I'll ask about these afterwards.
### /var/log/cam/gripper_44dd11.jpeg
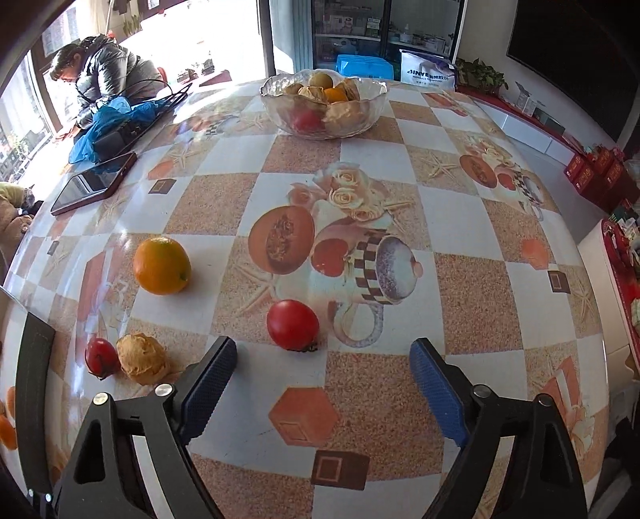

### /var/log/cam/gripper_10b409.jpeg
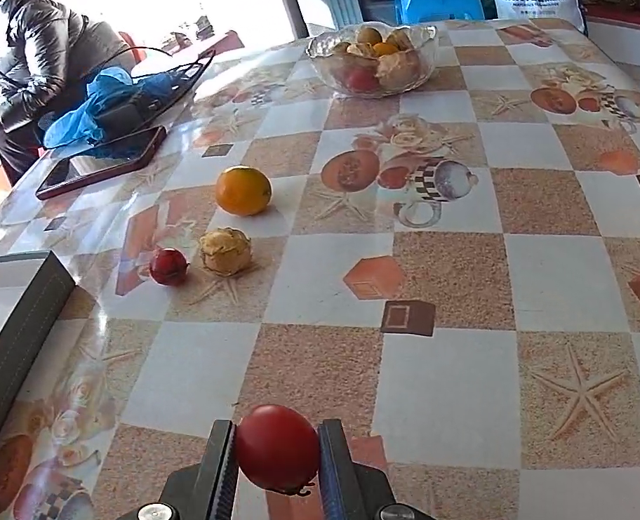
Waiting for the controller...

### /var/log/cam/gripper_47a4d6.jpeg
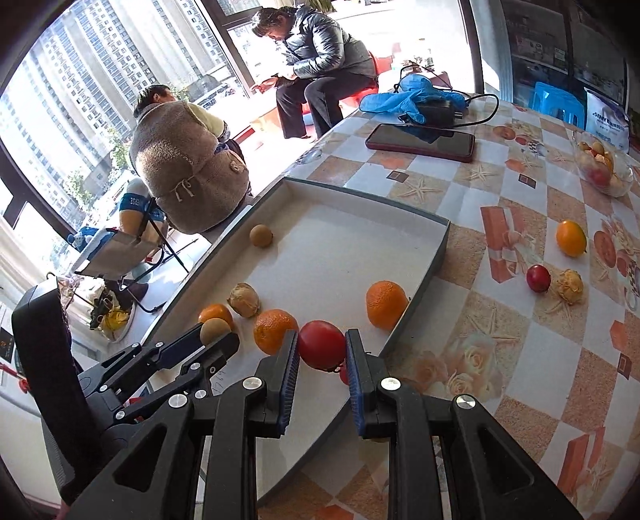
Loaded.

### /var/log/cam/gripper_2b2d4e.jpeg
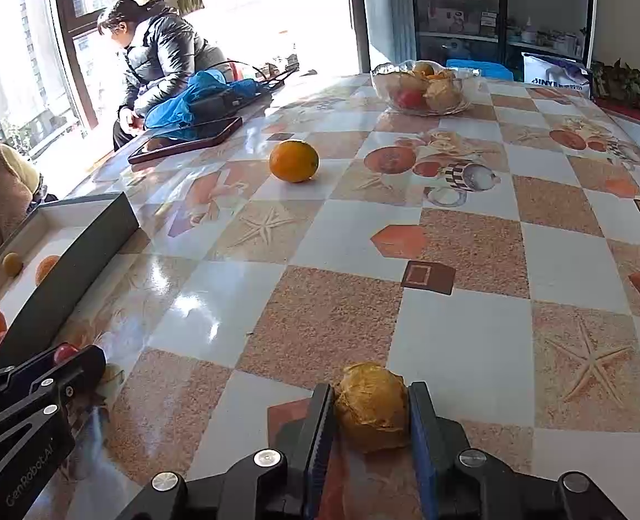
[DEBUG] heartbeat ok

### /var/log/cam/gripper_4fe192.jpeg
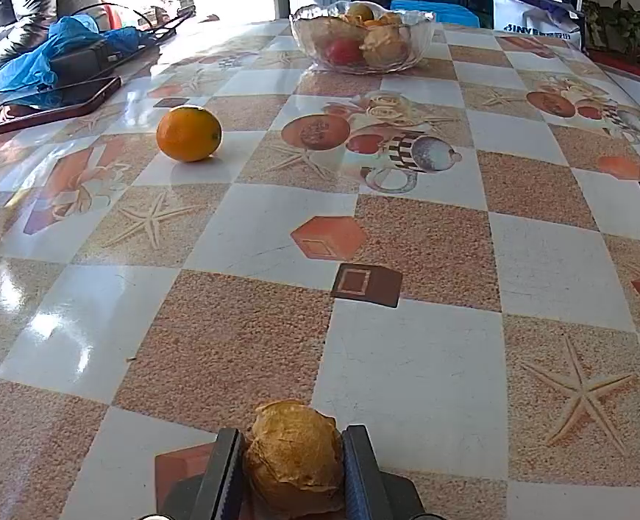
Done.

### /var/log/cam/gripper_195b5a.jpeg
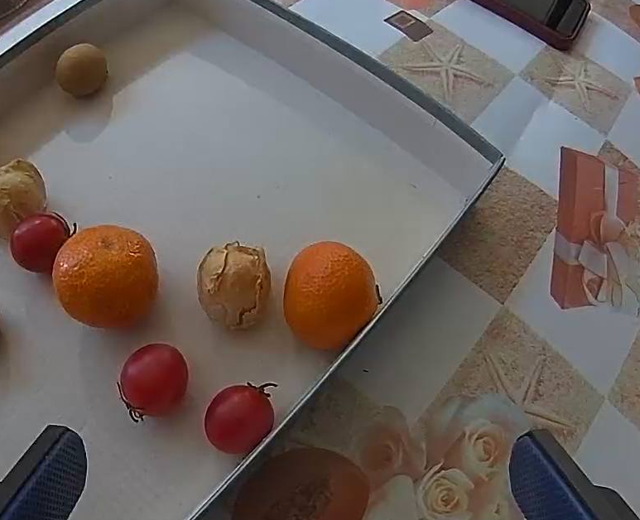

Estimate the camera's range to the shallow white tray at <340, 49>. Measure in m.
0.214

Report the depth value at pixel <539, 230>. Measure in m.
0.220

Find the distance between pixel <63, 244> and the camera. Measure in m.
0.163

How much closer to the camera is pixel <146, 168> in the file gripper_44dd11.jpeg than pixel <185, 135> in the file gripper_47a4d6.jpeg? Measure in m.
0.473

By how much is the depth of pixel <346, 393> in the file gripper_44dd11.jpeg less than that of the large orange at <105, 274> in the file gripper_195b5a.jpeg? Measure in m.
0.050

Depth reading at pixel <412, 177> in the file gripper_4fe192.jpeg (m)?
0.230

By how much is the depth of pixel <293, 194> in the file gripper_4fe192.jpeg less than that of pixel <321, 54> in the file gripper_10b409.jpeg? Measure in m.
0.171

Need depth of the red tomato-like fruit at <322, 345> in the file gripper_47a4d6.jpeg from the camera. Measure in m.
0.107

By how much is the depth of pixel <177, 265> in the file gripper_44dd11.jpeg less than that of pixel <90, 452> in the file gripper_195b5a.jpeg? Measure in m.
0.044

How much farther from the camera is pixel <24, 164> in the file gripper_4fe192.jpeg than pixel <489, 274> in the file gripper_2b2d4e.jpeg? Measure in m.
0.124

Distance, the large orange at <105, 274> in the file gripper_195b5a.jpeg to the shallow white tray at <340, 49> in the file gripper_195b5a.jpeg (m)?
0.138

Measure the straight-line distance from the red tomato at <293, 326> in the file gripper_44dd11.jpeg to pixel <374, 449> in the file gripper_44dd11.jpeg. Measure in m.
0.071

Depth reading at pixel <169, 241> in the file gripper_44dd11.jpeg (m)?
0.116

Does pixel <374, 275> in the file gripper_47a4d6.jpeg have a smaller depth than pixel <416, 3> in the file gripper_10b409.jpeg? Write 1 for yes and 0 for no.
1

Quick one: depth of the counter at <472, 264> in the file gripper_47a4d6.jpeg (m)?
0.191

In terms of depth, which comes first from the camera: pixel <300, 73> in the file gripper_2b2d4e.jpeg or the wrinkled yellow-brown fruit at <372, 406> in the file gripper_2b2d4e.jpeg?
wrinkled yellow-brown fruit at <372, 406> in the file gripper_2b2d4e.jpeg

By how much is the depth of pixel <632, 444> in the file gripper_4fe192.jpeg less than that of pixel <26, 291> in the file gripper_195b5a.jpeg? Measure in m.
0.065

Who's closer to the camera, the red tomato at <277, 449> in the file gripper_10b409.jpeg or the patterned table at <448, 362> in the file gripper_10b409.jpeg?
red tomato

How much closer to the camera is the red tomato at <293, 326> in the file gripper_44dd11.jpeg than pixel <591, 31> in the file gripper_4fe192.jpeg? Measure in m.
1.441

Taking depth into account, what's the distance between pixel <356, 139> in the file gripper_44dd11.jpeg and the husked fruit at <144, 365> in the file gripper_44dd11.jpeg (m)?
0.239

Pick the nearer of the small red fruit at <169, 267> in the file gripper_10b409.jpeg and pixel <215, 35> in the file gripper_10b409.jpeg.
small red fruit at <169, 267> in the file gripper_10b409.jpeg

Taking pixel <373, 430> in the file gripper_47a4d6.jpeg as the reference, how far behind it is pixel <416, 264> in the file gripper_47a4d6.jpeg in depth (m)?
0.146

